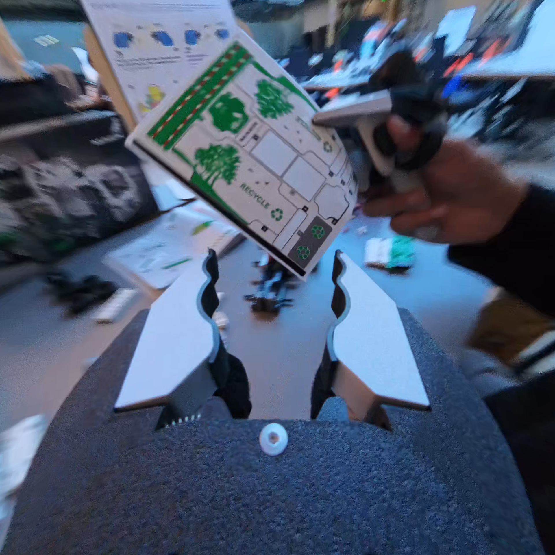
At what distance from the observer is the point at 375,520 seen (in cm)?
4.0

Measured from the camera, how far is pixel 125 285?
366mm

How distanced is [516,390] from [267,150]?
0.319 meters

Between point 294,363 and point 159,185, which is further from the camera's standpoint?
point 159,185

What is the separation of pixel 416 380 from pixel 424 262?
350 mm

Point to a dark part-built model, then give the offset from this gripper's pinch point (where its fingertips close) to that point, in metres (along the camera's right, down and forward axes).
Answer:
(270, 294), offset (-0.009, 0.036, 0.147)

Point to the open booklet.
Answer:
[168, 249]

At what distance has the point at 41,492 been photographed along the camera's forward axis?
0.045m

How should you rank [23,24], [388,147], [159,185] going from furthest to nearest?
[23,24], [159,185], [388,147]

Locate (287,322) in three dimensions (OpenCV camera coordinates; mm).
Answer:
(12, 57, 296)

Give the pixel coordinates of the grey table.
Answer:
[300,345]

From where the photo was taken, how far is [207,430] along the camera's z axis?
51mm

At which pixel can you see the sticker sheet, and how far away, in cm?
(258, 168), 16.3 cm

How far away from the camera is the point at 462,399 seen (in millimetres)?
61

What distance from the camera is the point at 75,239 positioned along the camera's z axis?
42.5cm

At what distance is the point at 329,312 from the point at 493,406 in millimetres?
182

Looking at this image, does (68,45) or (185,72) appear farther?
(68,45)

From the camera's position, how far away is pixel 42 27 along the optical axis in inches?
152.99

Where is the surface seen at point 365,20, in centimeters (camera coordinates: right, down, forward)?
(187.5, -544.7, 494.4)

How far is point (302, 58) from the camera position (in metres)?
3.303

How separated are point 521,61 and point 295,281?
135.55 inches
